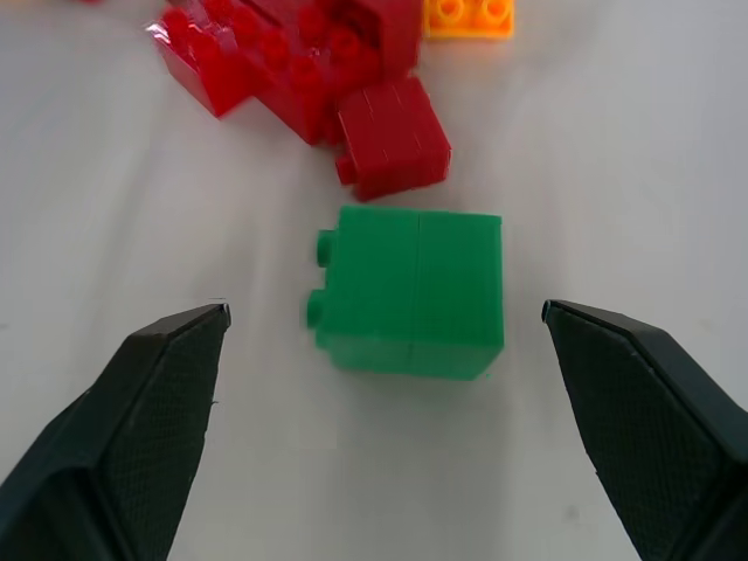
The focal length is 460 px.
> Quick check: width of the block at (399, 151) (centimeters)? Reply in plain English.
Around 2.9 cm, I'd say.
> How far does the block at (399, 151) lie from the point of view of this shot (centimeters)? Reply in plain English.
The block at (399, 151) sits about 13.8 cm away.
